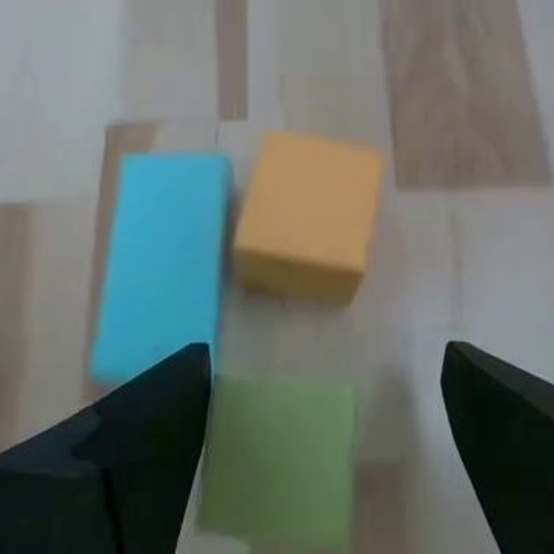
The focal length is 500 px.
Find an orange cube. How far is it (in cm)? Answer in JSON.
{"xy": [308, 208], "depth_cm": 11.2}
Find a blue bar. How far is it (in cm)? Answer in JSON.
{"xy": [160, 257], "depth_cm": 12.2}
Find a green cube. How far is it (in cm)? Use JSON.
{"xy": [279, 459], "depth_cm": 9.8}
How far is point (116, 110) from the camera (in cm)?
15.6
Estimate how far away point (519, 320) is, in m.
0.13
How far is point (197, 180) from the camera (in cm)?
12.9
